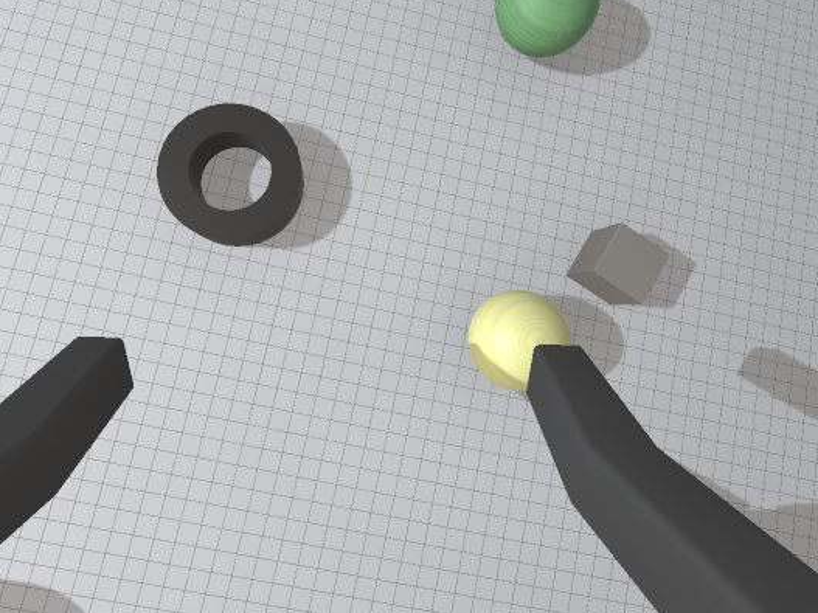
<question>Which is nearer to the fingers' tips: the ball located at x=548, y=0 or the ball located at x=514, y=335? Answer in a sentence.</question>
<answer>The ball located at x=514, y=335, it's closer.</answer>
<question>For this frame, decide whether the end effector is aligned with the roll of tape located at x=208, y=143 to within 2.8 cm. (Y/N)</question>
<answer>N</answer>
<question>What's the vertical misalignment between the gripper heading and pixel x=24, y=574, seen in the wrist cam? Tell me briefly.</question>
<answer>12.4 cm down in the wrist view.</answer>
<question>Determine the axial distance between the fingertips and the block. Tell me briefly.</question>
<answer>9.7 cm along the approach axis.</answer>
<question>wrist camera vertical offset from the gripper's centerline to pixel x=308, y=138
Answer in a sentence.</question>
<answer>Move 2.2 cm up.</answer>
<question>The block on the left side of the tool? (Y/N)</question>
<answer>N</answer>
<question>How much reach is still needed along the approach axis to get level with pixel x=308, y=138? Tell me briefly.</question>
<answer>13.6 cm or so.</answer>
